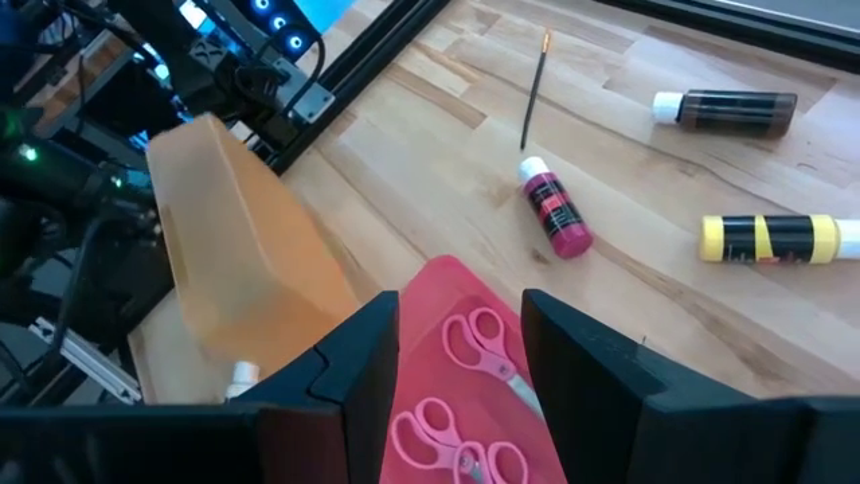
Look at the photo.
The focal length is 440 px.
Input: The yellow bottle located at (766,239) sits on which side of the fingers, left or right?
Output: That's right.
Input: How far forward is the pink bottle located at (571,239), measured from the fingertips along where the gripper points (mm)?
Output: 241 mm along the approach axis.
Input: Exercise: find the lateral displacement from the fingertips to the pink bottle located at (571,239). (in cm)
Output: Roughly 10.7 cm right.
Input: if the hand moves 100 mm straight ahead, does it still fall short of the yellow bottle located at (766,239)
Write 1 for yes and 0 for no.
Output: 1
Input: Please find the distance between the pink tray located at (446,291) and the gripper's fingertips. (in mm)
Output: It's 286 mm.
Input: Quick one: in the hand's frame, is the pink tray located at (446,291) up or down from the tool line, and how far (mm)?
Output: It's 126 mm down.
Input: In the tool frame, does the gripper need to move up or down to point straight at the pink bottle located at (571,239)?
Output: It's down in the gripper's frame.
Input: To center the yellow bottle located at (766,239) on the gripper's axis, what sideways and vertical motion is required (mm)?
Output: Shift 222 mm right and 49 mm down.
